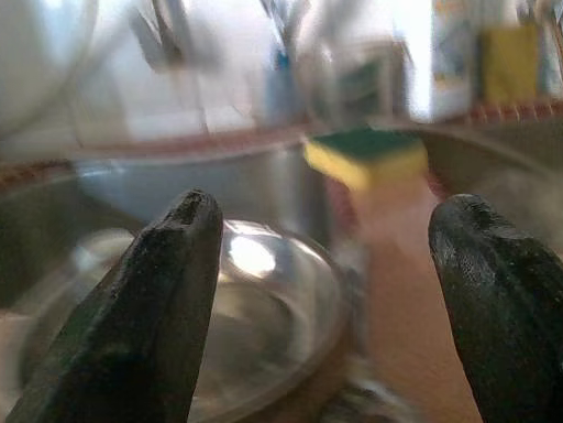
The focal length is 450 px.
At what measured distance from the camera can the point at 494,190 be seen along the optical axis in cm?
48.8

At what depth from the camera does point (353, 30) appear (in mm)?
569

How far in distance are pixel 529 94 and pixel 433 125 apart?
0.158 metres

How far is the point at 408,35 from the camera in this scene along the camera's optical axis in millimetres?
496

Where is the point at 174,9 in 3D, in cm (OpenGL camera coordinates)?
(-13.9, 26.3, -56.5)

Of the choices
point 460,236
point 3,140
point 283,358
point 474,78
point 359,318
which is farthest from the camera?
point 3,140

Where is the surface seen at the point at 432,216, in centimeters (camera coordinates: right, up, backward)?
(3.5, -0.1, -10.4)

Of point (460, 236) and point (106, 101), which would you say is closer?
point (460, 236)

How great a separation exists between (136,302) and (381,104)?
476 mm

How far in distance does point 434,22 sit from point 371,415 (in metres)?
0.434

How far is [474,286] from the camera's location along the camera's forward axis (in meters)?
0.080

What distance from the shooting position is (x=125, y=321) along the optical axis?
0.200 ft

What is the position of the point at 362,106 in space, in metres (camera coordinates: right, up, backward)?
(0.091, 0.118, -0.492)

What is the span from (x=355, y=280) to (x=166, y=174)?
1.215ft

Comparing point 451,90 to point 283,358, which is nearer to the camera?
point 283,358

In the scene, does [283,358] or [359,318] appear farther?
[359,318]

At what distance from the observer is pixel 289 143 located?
0.528 meters

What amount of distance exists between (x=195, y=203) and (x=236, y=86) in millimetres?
539

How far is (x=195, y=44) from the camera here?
0.582 meters

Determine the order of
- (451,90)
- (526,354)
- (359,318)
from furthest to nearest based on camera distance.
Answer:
1. (451,90)
2. (359,318)
3. (526,354)

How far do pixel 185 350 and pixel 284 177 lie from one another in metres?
0.479

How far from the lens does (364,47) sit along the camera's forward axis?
538 millimetres

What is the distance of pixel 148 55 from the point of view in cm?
52.3
